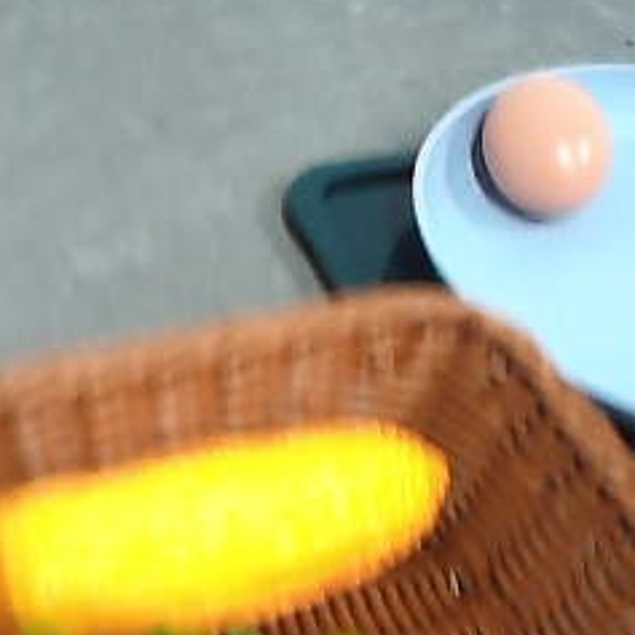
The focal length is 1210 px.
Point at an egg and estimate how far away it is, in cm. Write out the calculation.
Position in the image: (545, 143)
Edges: (503, 89), (588, 202)
Size in the image = sqrt((588 - 503)**2 + (202 - 89)**2) = 141 px
True size ~ 5.4 cm
Depth = focal length * true size / size in the image = 1210 * 5.4 / 141 = 46.3 cm
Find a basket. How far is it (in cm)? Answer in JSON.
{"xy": [625, 577], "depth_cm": 30.6}
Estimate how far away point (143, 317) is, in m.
0.427
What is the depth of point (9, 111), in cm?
50.1
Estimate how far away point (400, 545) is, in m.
0.328
